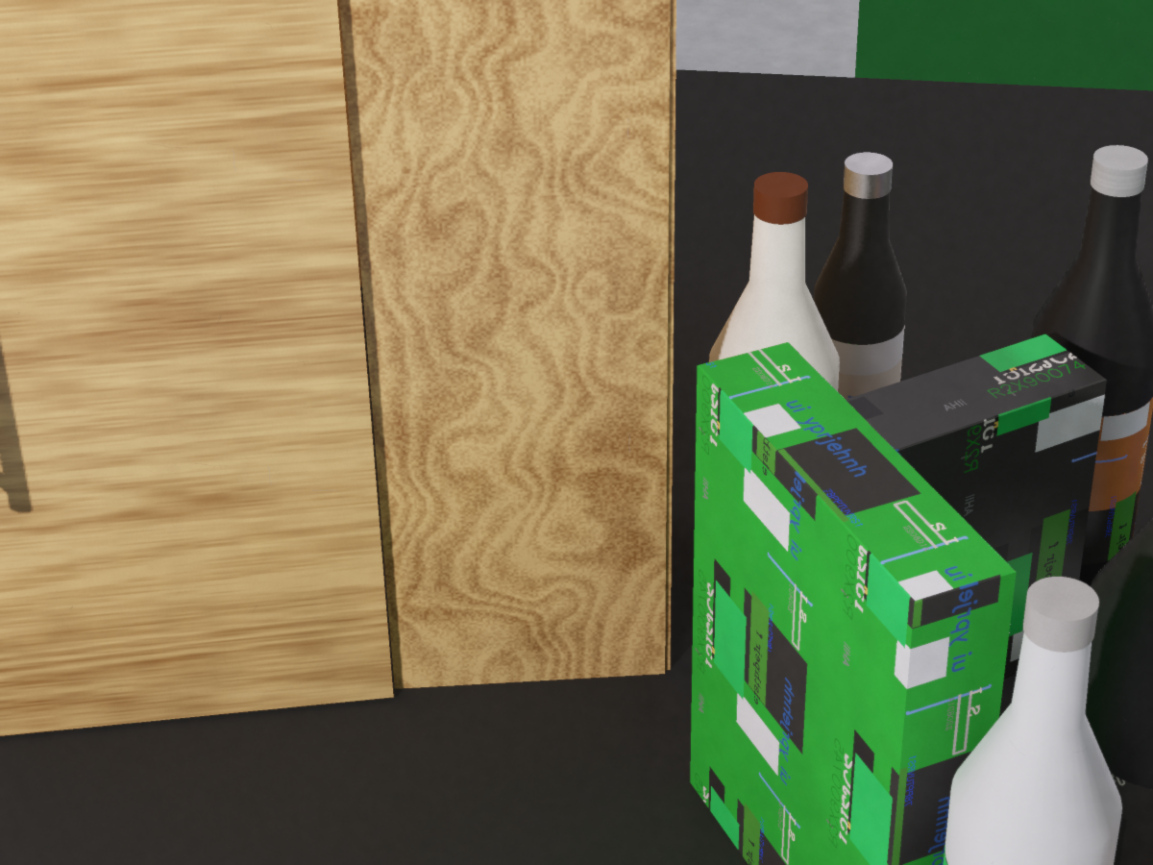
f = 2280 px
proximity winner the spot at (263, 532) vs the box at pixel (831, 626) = The box at pixel (831, 626).
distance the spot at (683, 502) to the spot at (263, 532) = 1 foot.
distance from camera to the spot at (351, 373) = 4 feet.
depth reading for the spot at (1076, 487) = 4 feet.
